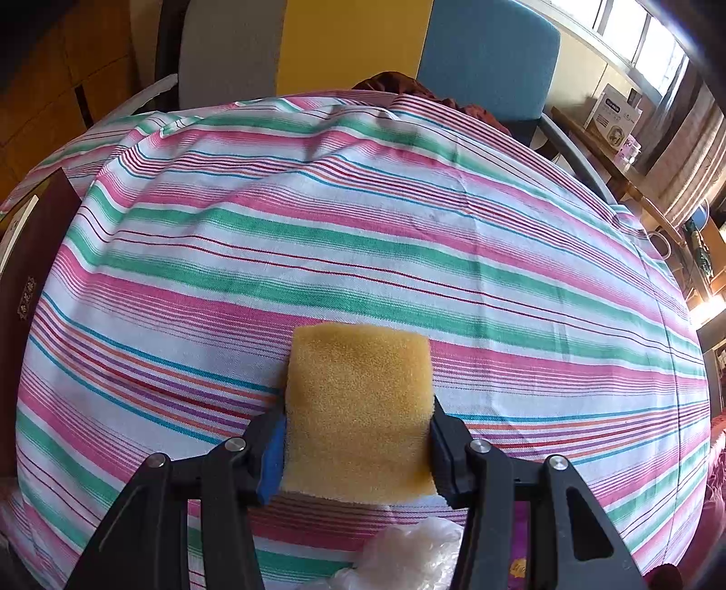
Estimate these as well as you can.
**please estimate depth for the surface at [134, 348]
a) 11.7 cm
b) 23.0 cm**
a

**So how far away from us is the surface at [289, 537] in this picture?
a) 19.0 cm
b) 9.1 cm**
b

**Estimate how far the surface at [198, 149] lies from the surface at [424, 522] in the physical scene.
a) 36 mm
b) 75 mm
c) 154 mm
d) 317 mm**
d

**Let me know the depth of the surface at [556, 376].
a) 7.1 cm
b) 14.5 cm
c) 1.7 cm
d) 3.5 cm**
b

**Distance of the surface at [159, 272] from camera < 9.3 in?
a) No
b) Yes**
b

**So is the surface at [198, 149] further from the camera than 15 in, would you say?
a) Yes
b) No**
b

